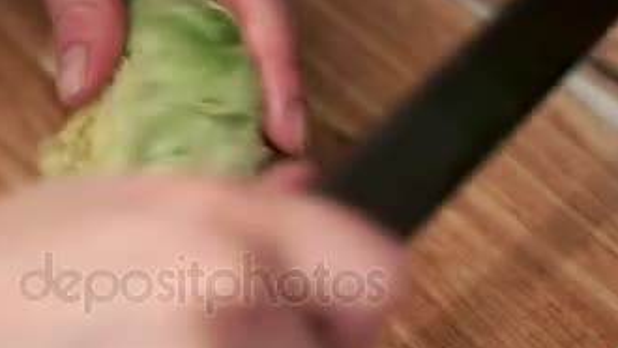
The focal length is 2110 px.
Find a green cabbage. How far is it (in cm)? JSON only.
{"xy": [169, 94], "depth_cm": 62.0}
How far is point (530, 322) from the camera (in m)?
0.614
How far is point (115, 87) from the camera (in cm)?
62.2
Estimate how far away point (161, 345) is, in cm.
43.3
